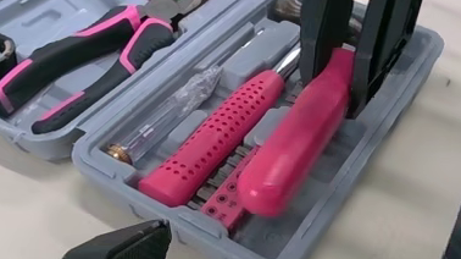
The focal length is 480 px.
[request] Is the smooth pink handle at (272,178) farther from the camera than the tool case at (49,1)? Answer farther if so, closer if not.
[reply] closer
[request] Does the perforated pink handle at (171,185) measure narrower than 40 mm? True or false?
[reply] true
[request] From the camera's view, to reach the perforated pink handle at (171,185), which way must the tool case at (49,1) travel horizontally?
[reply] right
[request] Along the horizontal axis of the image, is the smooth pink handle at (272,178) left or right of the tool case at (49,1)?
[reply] right
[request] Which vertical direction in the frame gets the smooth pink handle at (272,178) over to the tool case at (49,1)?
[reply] up
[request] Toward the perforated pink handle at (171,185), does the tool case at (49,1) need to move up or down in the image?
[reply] down
